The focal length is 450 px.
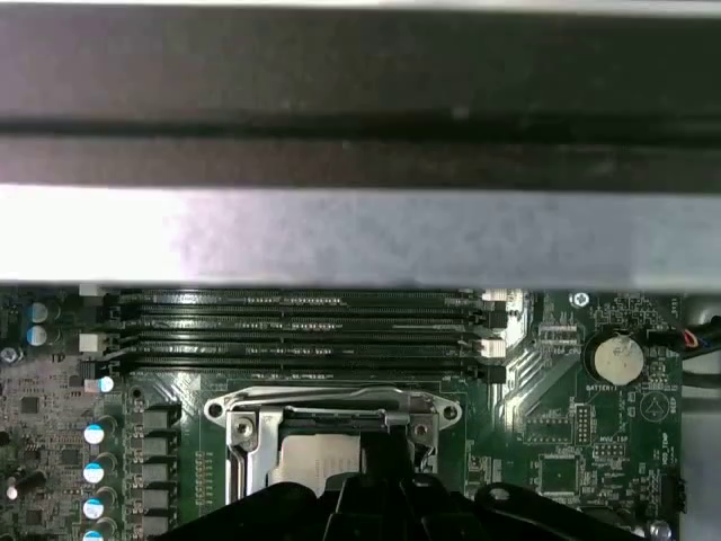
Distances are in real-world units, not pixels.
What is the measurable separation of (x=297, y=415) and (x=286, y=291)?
0.160 feet

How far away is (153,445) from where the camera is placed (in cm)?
17.2

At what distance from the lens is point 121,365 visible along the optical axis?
0.564 ft

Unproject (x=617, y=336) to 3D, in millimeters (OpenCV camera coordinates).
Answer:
(103, 24, 175)

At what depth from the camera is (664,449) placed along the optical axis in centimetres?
18.2

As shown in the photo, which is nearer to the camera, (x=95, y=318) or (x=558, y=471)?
(x=95, y=318)

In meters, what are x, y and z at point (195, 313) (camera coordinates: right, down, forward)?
(-0.064, 0.015, 0.176)

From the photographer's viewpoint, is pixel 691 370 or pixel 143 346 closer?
pixel 143 346

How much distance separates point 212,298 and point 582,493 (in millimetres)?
169

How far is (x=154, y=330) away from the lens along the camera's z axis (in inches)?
6.92

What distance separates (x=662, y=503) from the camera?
0.181 m

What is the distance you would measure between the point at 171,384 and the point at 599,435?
17.5 centimetres

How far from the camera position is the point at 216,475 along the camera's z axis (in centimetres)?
17.8

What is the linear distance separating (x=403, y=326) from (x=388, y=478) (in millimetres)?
68

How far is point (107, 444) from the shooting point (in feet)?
0.580

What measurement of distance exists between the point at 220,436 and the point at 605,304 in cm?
16.4

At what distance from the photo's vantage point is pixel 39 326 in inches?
6.66

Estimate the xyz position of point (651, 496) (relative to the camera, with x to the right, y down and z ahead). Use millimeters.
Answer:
(121, 91, 182)

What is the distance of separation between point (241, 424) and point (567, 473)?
13.3 cm

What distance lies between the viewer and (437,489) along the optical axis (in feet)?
0.355
